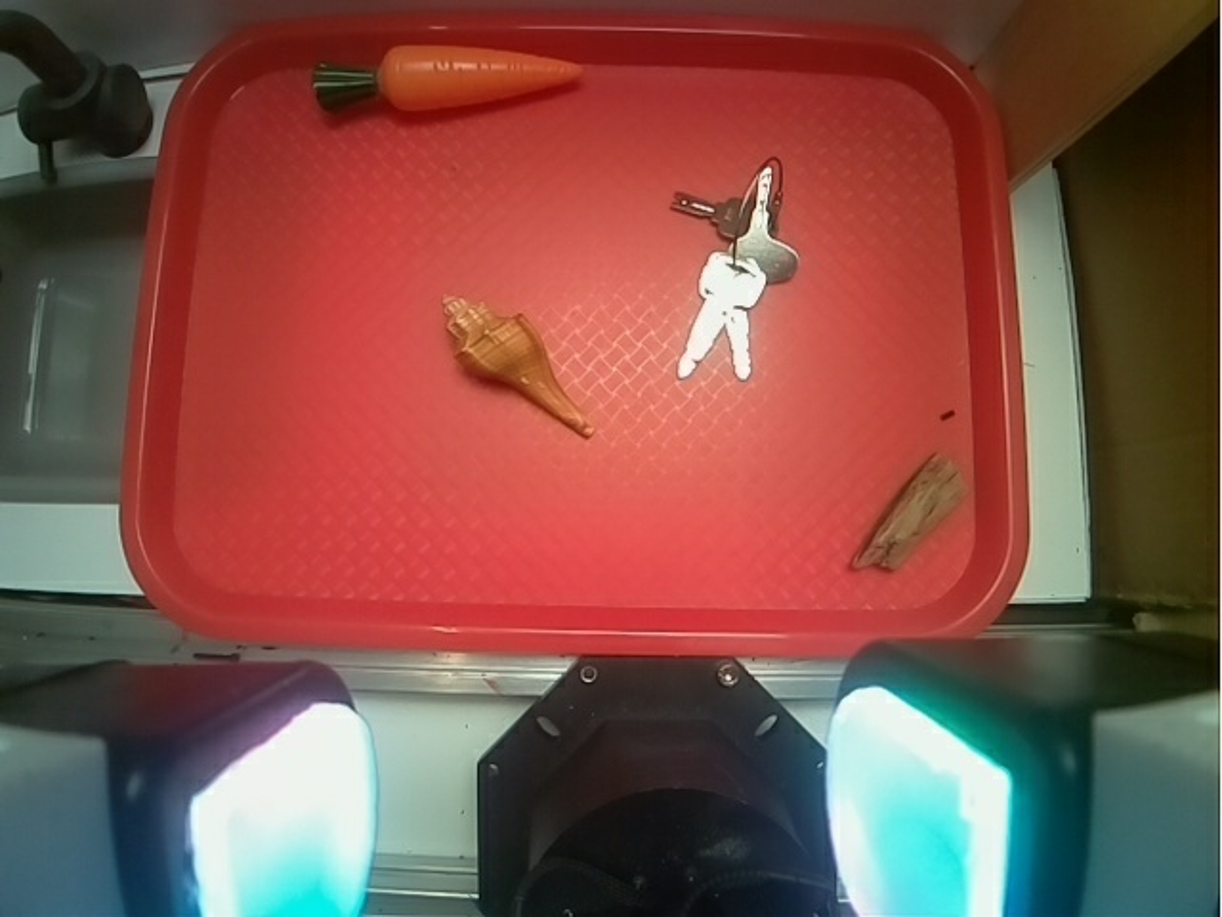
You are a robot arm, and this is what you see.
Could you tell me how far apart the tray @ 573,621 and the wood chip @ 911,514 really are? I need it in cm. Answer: 16 centimeters
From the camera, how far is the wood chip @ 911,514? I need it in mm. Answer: 285 millimeters
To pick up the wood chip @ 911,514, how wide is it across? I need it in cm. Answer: 2 centimeters
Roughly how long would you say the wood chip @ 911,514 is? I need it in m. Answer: 0.06 meters
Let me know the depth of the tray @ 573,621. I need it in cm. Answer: 28 centimeters
